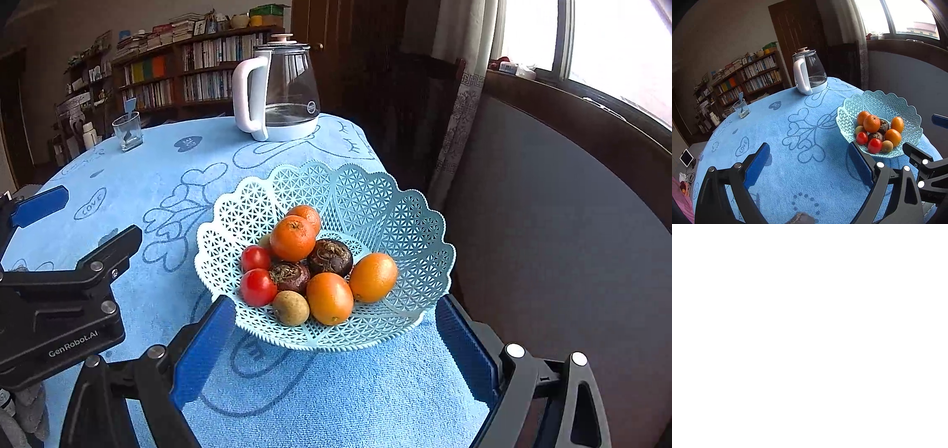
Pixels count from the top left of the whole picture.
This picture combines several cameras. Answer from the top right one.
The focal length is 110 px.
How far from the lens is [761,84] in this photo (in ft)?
5.617

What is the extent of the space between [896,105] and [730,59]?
94.24 inches

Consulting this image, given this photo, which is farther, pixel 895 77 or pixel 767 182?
pixel 895 77

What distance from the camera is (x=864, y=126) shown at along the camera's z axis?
0.201m

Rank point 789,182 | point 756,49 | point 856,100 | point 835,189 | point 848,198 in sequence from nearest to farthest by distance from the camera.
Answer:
point 848,198 < point 835,189 < point 789,182 < point 856,100 < point 756,49

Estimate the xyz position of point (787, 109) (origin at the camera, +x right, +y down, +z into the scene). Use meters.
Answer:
(-0.081, -0.015, 0.402)

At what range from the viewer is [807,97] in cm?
44.1

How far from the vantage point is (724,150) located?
285 mm

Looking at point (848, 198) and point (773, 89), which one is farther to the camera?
point (773, 89)

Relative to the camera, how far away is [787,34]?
1.416 m

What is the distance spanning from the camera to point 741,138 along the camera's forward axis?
32.1 cm

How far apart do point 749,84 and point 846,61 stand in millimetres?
1650

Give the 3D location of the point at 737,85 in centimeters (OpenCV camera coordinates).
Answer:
(-136.6, -53.9, 165.9)

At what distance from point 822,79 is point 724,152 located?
49.9cm

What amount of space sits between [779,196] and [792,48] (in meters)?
1.930

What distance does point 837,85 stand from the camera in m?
0.467

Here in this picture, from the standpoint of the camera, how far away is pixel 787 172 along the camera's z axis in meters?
0.197
